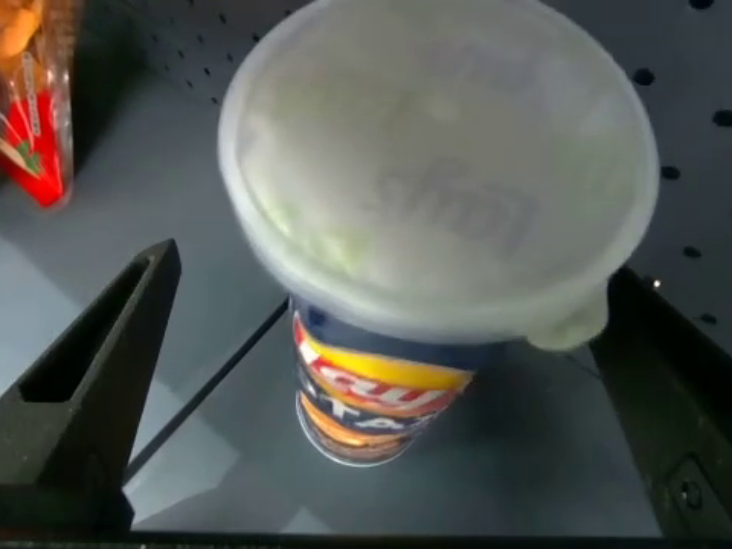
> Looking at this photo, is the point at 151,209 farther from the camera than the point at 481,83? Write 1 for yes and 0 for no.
1
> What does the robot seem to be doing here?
It seems to be reaching to pick up a lidded container from a grey shelf.
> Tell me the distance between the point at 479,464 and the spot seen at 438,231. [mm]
216 millimetres
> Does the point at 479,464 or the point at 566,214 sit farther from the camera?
The point at 479,464
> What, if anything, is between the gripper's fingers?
A tub-shaped container with a pale, translucent lid is between the fingers.
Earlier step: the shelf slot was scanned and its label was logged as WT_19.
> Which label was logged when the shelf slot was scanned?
WT_19
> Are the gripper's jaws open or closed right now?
Open, spread wide apart.
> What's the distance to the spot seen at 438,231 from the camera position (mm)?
78 millimetres
